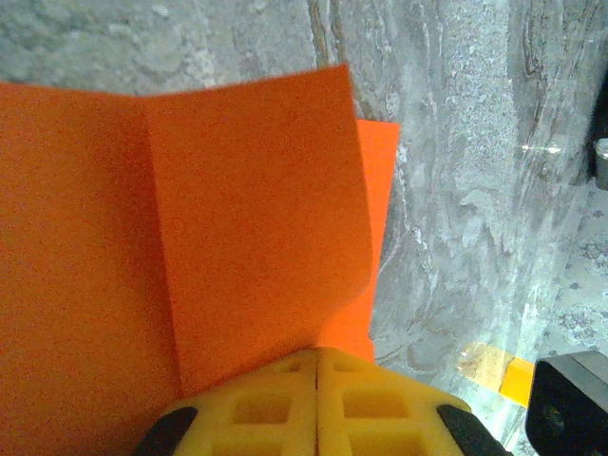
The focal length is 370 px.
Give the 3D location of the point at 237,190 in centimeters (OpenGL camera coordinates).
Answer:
(-1.1, 0.6, -6.0)

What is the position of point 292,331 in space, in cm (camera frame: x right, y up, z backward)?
(-0.4, -2.2, -7.9)

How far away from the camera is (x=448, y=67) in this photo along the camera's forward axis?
11.1cm

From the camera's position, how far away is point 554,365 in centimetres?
13.1

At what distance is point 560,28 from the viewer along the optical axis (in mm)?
192

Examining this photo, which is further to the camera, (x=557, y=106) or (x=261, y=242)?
(x=557, y=106)

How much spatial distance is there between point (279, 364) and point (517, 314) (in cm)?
30.4

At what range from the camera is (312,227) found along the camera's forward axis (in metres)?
0.072

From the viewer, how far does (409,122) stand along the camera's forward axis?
10.3 cm

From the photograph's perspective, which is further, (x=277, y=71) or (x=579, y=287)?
(x=579, y=287)

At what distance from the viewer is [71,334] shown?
5.0 centimetres

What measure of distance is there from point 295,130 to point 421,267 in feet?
0.294

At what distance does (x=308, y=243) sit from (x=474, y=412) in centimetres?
28.8

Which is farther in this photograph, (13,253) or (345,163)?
(345,163)

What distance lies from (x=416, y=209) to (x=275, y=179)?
69mm

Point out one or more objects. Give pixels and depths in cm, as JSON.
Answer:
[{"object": "paper", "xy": [237, 218], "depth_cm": 6.2}]

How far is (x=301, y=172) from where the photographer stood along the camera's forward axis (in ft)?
0.214

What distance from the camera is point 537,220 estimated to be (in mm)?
275
